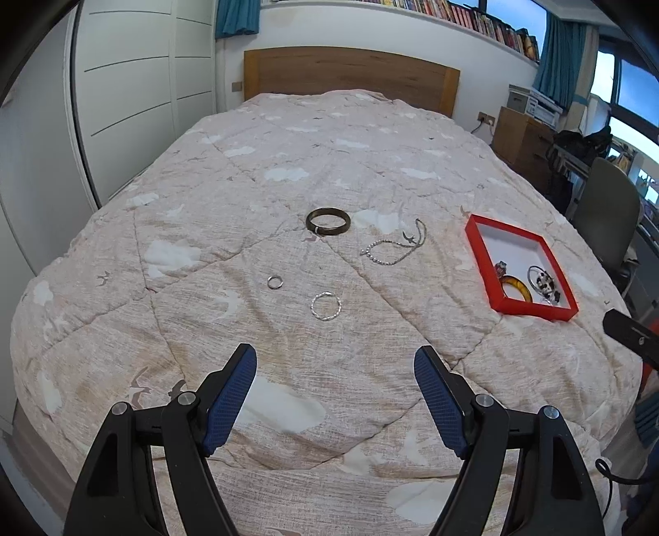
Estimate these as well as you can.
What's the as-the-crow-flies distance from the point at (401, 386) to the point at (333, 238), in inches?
Close to 9.4in.
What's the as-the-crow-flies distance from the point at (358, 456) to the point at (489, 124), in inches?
Close to 92.2in.
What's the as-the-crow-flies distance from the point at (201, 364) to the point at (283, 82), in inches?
Close to 74.6in.
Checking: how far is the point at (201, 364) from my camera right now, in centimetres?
About 24.3cm from the camera.
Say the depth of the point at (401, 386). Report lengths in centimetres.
Roughly 24.7cm from the viewpoint.
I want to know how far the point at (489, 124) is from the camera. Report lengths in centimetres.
About 151.8cm.
